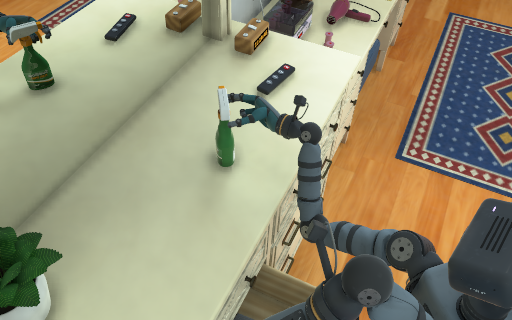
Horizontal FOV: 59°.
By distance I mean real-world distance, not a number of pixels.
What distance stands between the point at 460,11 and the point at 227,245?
11.816 ft

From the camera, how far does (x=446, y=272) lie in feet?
3.007

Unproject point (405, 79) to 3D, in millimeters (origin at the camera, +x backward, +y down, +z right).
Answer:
(-3181, -569, 1058)

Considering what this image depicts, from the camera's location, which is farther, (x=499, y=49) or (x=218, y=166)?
(x=499, y=49)

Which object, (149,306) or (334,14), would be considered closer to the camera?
(149,306)

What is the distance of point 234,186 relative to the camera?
1255mm

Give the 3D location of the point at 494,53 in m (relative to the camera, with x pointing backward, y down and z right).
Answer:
(-3.425, -0.811, 1.817)

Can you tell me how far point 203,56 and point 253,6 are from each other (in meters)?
0.654

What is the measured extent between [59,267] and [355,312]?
79.6 cm

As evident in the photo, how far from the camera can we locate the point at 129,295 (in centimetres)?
102.9

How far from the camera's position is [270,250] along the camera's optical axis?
58.61 inches

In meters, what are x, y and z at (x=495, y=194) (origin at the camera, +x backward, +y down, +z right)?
(-2.492, 0.191, 1.327)

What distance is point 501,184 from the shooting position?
99.87 inches

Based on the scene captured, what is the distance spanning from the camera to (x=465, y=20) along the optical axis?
3.744 metres

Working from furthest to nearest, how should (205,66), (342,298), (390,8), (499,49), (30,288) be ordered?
(499,49) → (390,8) → (205,66) → (30,288) → (342,298)

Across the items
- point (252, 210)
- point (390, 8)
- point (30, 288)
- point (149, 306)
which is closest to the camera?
point (30, 288)

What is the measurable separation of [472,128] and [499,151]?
22.2cm

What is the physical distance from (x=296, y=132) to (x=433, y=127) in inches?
78.04

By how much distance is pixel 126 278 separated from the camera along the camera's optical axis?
3.470ft

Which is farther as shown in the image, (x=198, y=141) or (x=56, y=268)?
(x=198, y=141)

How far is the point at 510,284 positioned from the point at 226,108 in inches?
29.00

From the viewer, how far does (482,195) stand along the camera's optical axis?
2485 mm

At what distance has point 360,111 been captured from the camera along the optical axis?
9.626ft
